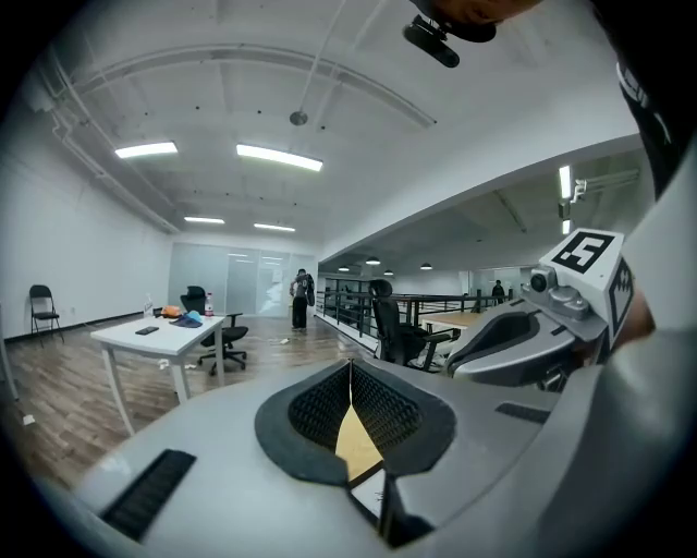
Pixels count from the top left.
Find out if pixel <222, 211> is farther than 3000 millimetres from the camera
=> yes
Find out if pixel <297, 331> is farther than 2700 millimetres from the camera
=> yes
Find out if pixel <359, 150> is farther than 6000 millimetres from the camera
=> no
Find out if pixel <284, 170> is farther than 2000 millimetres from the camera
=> yes
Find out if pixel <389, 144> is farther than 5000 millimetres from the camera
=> no
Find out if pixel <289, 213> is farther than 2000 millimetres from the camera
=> yes
